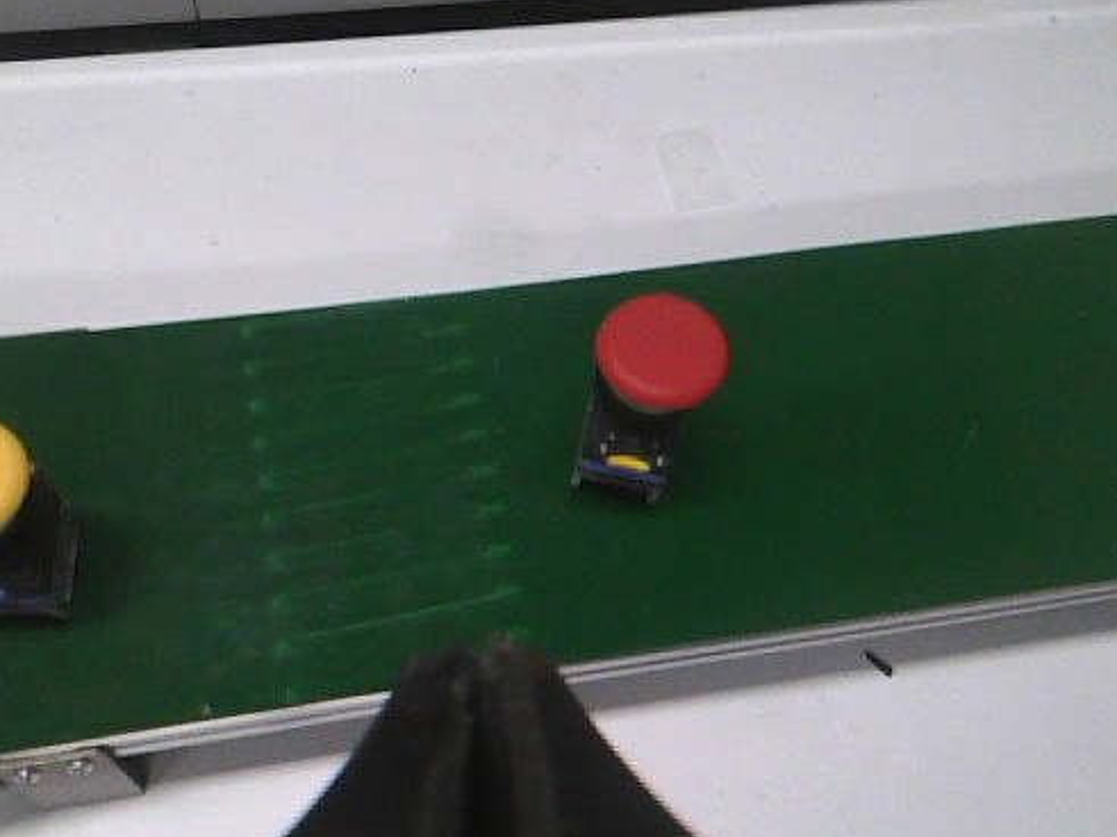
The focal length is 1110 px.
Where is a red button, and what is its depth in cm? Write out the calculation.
Location: (663, 351)
Edges: (597, 352), (729, 352)
Apparent span = 729 − 597 = 132 px
Real span ≈ 3.9 cm
Distance from the camera = focal length × real span / apparent span = 1110 × 3.9 / 132 = 32.8 cm
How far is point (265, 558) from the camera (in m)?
0.360
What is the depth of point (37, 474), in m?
0.321
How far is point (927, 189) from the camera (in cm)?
53.5
